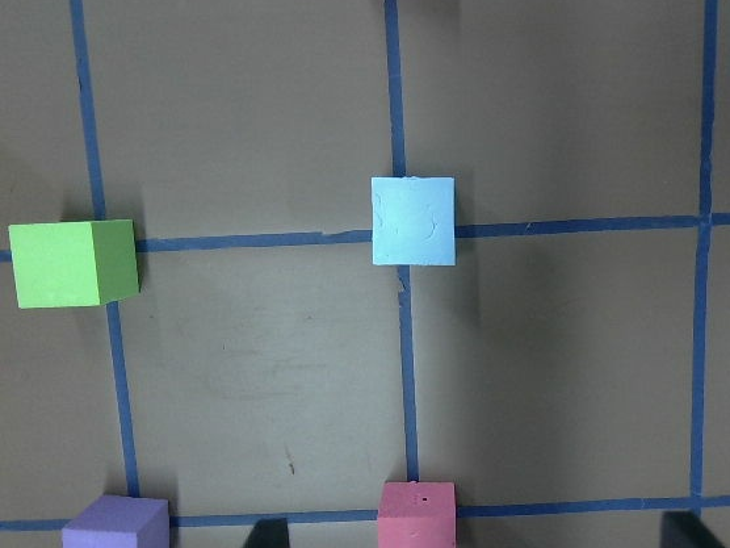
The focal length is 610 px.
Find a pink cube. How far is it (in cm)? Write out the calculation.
Position in the image: (415, 523)
Edges: (378, 535), (454, 535)
Size in the image = 454 - 378 = 76 px
Actual size ≈ 6.0 cm
Depth = focal length * actual size / size in the image = 610 * 6.0 / 76 = 48.2 cm
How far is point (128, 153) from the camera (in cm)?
48.3
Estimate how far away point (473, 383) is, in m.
0.509
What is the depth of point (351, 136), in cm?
47.9
